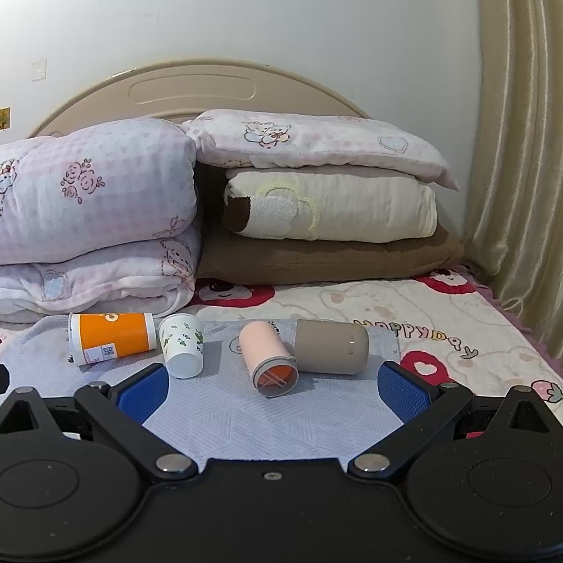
(1) Does the tan cup at pixel column 270, row 362 have a width larger than 4 centimetres? Answer yes or no.
Solution: yes
(2) Give me the range from the camera to the tan cup at pixel column 270, row 362. Use cm.
Solution: 42.3
(3) How far back from the lens is the small white cup at pixel column 179, row 332, in cm?
Solution: 47.3
